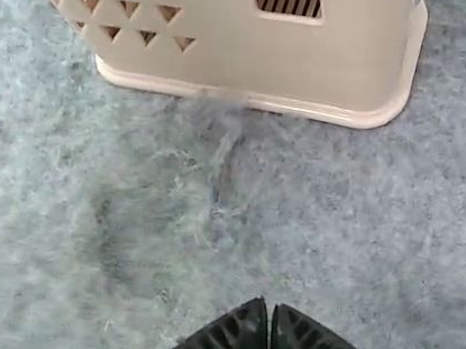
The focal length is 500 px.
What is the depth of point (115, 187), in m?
0.206
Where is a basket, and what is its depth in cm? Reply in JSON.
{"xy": [311, 42], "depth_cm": 16.5}
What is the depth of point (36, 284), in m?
0.197
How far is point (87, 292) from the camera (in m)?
0.193
